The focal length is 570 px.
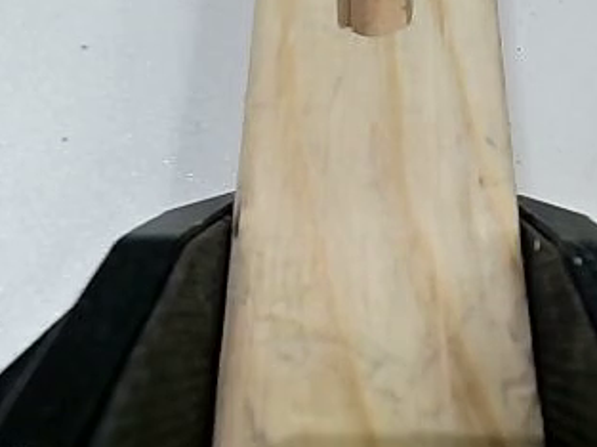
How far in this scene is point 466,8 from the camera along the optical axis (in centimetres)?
8.6

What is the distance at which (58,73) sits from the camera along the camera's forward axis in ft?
0.36

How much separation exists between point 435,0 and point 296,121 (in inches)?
1.17

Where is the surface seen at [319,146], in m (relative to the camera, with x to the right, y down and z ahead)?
(0.003, -0.011, 0.082)

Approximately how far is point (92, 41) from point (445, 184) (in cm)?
7.2

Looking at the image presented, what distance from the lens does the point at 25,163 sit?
0.339ft

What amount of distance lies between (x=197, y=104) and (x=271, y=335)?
0.169 feet

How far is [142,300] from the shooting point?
0.07 meters

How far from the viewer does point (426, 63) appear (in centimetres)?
8.4

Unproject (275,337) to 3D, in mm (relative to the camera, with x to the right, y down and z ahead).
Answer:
(-3, 14, 75)

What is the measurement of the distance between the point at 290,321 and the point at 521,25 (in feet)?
0.27

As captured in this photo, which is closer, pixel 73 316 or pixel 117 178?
pixel 73 316

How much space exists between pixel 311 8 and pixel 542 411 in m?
0.07

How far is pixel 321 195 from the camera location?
0.08 metres

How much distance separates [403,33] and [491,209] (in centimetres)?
3.1

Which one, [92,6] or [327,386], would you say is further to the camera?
[92,6]

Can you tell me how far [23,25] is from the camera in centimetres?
11.1

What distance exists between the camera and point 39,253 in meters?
0.10

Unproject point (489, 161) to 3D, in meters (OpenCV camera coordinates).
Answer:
(0.027, -0.009, 0.078)

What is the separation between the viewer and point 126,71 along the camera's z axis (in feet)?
0.36

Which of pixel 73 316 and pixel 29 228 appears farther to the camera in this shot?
pixel 29 228
